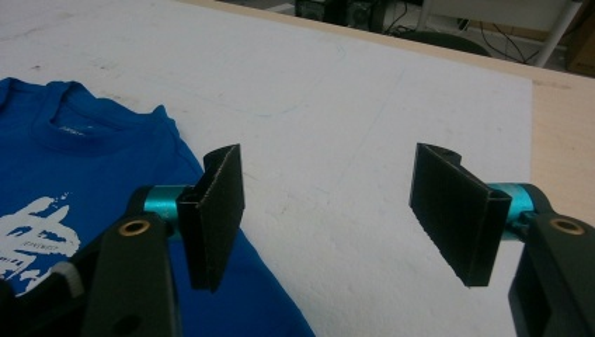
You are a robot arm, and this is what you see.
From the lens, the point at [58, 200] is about 206 mm away.
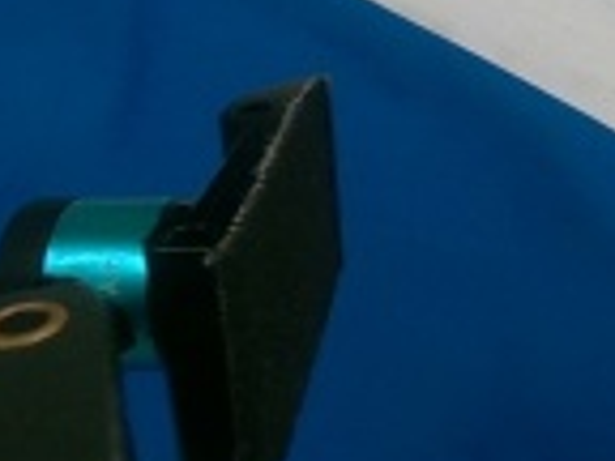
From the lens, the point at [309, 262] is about 99 mm away.
